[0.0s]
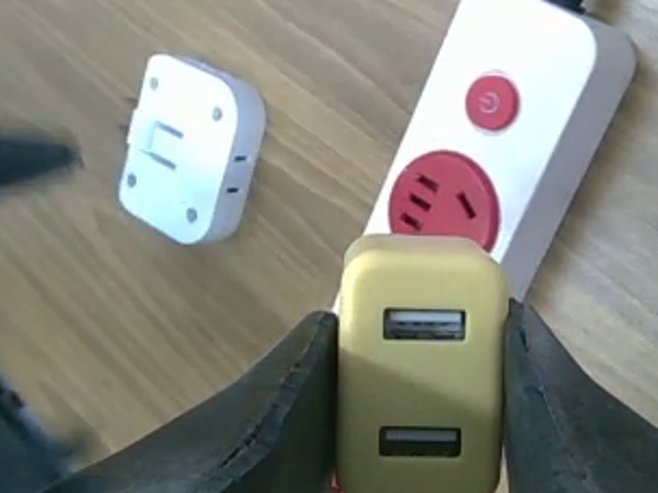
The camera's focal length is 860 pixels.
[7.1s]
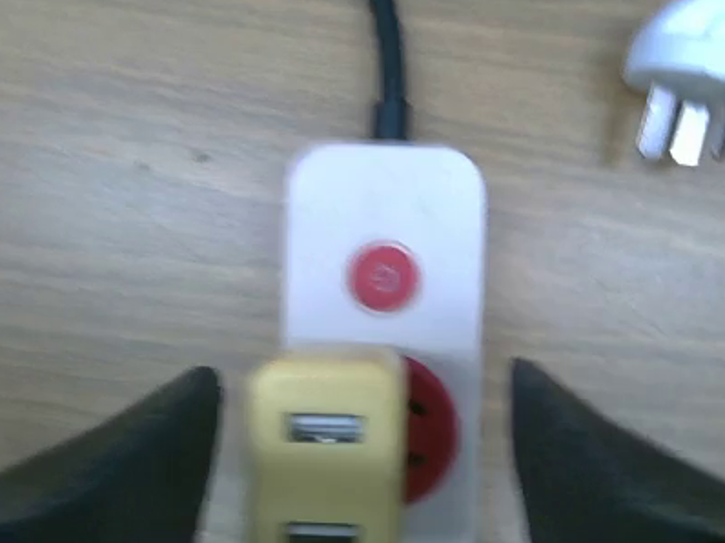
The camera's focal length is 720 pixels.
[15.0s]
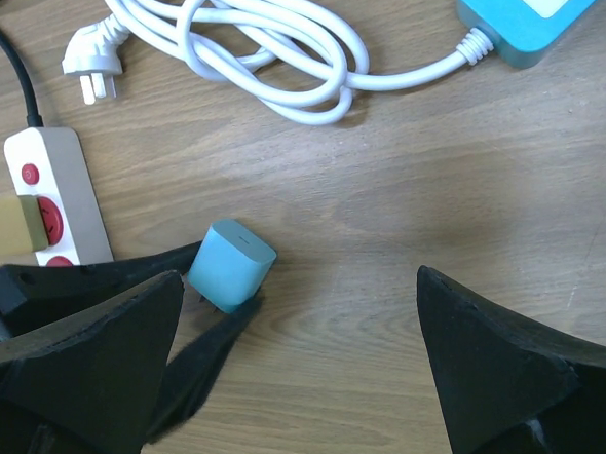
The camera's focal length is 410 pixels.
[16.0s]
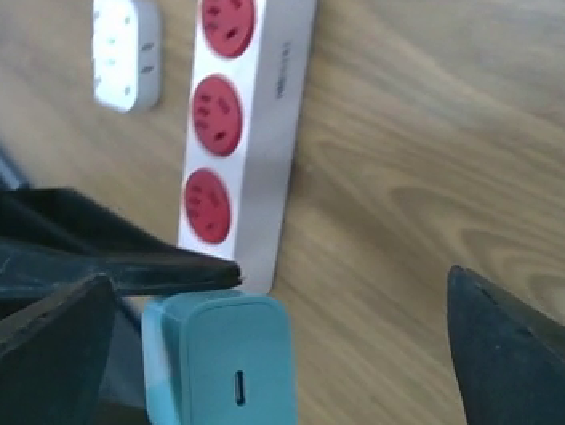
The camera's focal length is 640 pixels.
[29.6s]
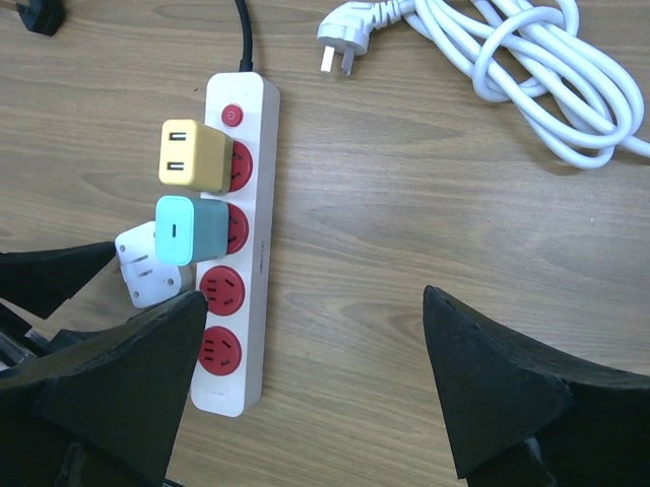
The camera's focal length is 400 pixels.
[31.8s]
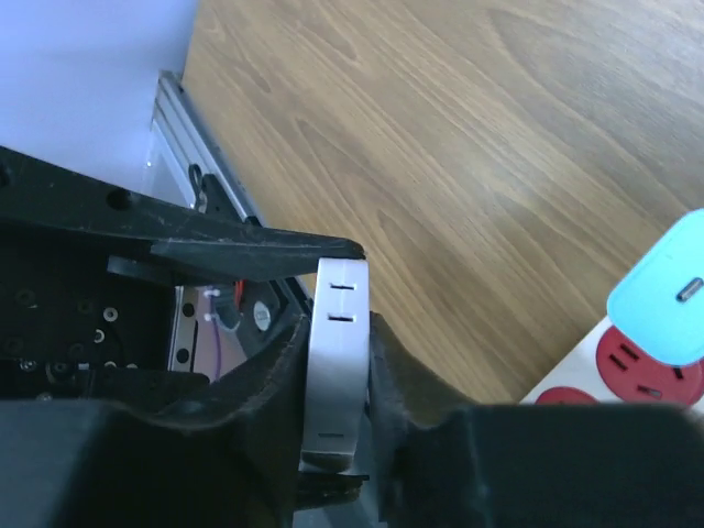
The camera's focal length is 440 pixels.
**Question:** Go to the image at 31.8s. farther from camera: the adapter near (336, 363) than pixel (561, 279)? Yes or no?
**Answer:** no

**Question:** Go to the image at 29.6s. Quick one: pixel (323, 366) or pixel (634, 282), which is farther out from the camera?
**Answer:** pixel (323, 366)

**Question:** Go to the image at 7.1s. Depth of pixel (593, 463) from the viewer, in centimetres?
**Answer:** approximately 8.8 cm

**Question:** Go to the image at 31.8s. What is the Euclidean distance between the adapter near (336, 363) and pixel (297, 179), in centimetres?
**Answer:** approximately 28.1 cm

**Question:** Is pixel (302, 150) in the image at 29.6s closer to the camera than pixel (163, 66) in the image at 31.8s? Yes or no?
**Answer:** yes

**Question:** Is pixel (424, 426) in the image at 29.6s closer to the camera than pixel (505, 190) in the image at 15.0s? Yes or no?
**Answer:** no

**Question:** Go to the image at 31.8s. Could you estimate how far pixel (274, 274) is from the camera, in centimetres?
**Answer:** approximately 15.9 cm

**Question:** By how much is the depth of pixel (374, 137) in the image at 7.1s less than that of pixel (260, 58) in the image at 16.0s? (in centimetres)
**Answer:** 7.3 cm

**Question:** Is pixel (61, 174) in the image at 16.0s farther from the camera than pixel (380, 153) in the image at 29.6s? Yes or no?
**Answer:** yes

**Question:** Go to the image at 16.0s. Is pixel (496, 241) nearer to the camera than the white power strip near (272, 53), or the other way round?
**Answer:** pixel (496, 241)

